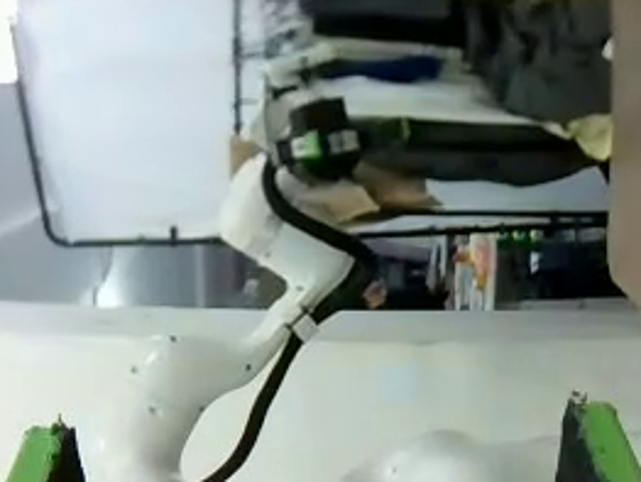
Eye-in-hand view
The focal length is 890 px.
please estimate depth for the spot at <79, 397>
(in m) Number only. 1.761
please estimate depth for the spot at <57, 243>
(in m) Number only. 2.545
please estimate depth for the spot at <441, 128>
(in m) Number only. 1.930
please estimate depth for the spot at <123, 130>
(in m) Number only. 2.362
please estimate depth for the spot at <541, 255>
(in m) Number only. 3.382
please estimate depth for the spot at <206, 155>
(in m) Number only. 2.381
